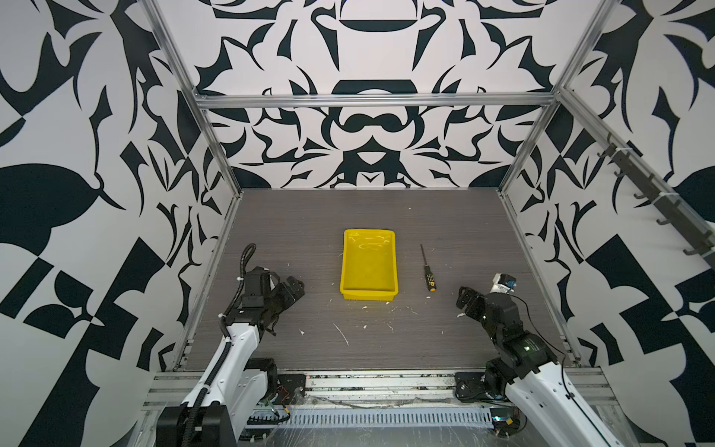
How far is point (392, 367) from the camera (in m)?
0.794
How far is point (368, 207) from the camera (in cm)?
116.3
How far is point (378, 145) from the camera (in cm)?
111.6
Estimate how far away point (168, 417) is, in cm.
40.2
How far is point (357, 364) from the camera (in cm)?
80.0
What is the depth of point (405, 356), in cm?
81.1
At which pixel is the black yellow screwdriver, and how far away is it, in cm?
(431, 280), 93.4 cm
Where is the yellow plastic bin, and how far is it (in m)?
(368, 254), 1.021 m
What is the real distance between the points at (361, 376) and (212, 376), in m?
0.444
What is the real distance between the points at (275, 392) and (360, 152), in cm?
86.0
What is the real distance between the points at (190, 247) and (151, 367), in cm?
36.1
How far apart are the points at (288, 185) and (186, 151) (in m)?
0.428
